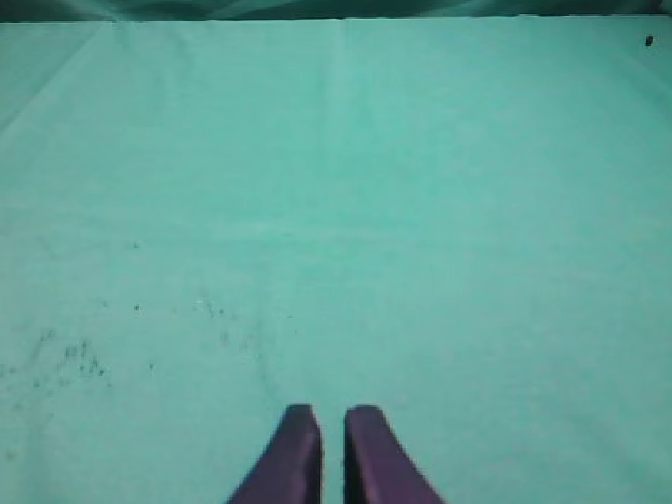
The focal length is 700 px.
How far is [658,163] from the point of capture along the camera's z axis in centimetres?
44.6

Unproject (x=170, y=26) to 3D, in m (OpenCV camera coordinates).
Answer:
(-0.159, -0.218, 0.676)

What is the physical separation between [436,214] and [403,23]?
309mm

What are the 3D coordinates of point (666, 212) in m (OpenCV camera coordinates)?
(0.189, -0.023, 0.404)

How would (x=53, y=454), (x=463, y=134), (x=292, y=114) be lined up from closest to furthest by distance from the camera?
(x=53, y=454) < (x=463, y=134) < (x=292, y=114)

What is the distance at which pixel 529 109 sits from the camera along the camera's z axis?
51.0 centimetres

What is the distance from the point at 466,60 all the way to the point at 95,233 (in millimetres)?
337

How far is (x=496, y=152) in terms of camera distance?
465mm

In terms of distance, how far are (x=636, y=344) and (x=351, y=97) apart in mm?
297

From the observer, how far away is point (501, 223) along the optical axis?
1.318 feet

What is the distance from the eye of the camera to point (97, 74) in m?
0.59

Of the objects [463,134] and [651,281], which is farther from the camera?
[463,134]

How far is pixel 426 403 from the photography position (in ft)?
0.99

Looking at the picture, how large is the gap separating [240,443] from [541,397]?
0.13 metres

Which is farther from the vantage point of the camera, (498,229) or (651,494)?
(498,229)

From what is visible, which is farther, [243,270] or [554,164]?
[554,164]

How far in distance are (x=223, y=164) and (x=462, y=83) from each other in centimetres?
20.6

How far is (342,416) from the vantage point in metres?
0.30

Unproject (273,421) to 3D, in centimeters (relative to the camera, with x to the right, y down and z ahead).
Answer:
(-2.6, 7.2, 29.7)

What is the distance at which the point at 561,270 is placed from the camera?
36.7 cm

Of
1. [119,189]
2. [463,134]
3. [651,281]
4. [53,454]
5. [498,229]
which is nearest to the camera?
[53,454]

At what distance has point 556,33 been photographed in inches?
24.34

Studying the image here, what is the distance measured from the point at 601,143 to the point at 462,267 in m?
0.17
